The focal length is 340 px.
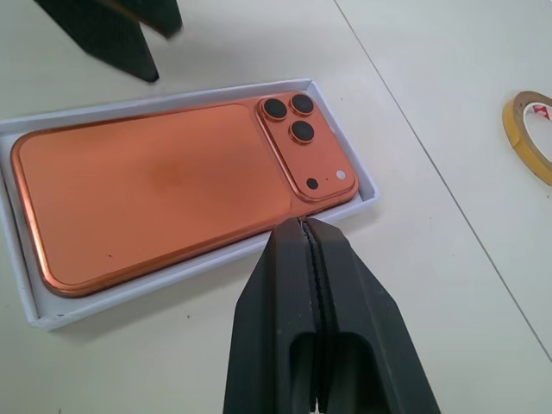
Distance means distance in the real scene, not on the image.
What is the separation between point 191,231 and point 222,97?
0.099 metres

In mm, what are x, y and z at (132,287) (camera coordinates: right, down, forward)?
(-62, 36, 150)

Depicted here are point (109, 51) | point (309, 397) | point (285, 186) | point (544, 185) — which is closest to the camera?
point (309, 397)

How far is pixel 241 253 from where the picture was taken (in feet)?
0.569

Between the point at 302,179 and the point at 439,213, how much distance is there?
119 mm

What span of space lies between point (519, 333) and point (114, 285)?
0.823 ft

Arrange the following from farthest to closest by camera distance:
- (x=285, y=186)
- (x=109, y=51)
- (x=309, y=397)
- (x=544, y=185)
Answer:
(x=544, y=185) > (x=285, y=186) > (x=109, y=51) > (x=309, y=397)

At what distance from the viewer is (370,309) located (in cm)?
6.3

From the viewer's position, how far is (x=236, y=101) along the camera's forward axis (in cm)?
20.9

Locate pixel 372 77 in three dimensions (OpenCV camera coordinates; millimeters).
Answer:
(85, -110, 287)

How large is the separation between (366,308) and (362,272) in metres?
0.010

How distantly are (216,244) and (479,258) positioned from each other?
192mm

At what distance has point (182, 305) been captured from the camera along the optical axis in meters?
0.162

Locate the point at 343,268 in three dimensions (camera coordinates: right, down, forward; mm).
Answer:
(15, 13, 71)

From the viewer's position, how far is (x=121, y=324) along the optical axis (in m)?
0.152

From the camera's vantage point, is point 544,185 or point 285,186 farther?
point 544,185

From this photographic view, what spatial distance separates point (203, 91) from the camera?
0.211m

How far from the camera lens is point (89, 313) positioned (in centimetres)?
14.3

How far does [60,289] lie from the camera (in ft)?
0.433

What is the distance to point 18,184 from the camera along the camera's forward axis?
0.143 m

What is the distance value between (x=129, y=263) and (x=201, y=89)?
12.2cm

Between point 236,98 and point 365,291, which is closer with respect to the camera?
point 365,291
